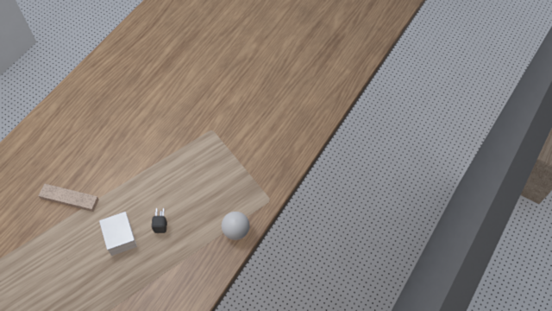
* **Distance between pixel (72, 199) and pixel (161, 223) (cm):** 18.8
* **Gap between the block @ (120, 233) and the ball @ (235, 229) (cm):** 15.8
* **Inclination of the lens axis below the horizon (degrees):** 60
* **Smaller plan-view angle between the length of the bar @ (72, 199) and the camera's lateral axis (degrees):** 14
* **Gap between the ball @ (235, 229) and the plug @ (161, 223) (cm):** 10.3
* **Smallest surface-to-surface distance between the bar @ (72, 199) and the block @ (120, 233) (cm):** 4.0
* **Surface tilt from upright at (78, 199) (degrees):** 89
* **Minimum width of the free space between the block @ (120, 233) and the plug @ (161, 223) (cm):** 3.6
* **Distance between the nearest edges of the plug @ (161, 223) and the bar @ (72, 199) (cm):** 12.0
